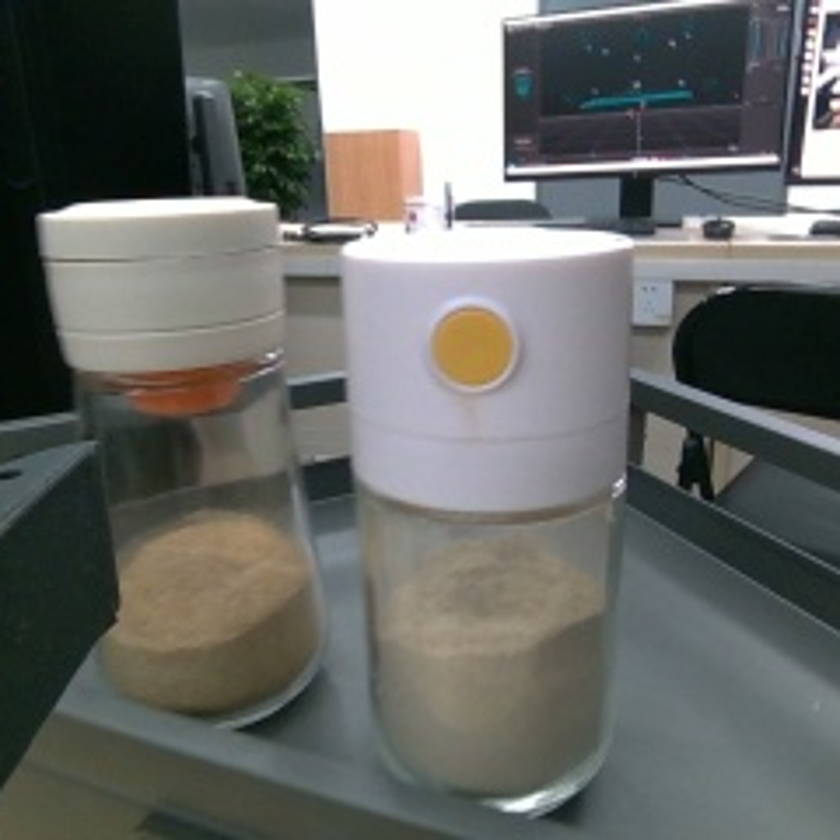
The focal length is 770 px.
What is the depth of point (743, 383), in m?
1.009
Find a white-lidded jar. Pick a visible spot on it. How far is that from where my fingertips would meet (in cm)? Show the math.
Where the fingertips would meet: at (472, 465), depth ≈ 11.2 cm
White-lidded jar: at (488, 309), depth ≈ 14.7 cm
Forward = object depth − fingertip depth = 14.7 − 11.2 = 3.5 cm
Right of the fingertips ≈ 0.6 cm
Down from the fingertips ≈ -2.8 cm
Distance = √(forward² + right² + down²) = √(3.5² + 0.6² + (-2.8)²) = 4.5 cm
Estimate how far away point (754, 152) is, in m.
1.633
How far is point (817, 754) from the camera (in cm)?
21.4
